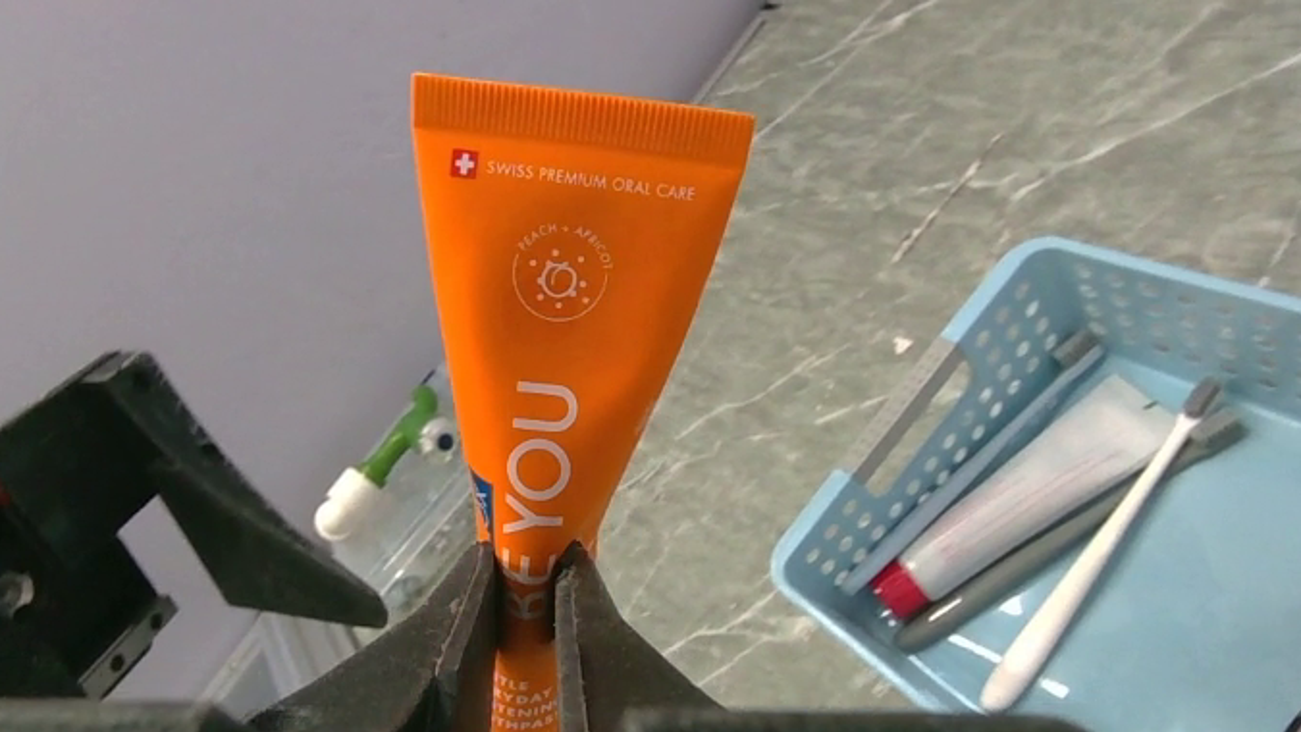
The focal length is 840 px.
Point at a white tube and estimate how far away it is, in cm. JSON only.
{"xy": [1099, 442], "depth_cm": 40.2}
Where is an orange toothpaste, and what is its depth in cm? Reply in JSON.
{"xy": [577, 182], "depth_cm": 11.2}
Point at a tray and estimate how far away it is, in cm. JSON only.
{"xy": [1217, 630], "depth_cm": 35.1}
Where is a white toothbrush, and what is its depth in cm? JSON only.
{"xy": [1030, 650], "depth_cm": 38.7}
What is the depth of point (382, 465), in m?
0.69
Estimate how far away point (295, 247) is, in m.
0.69
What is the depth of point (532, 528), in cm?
13.2
